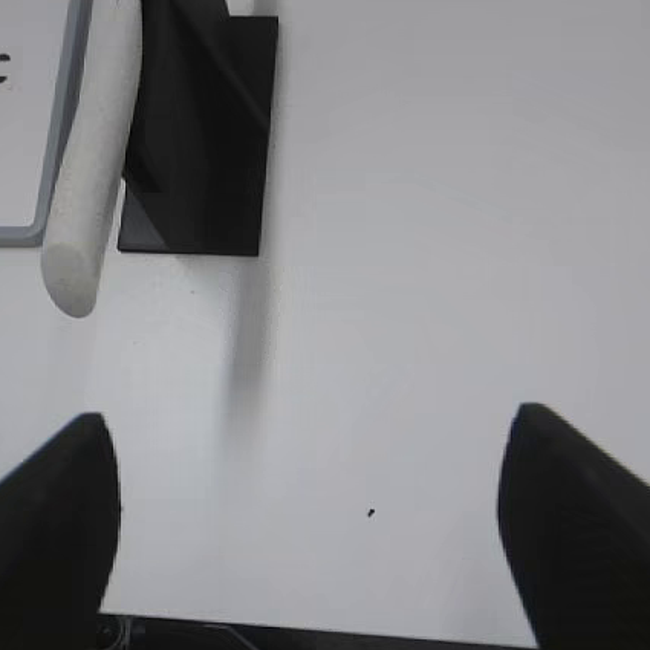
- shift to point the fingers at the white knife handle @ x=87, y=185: 7.5cm left; 0.4cm up.
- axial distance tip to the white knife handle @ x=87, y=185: 16.0cm.
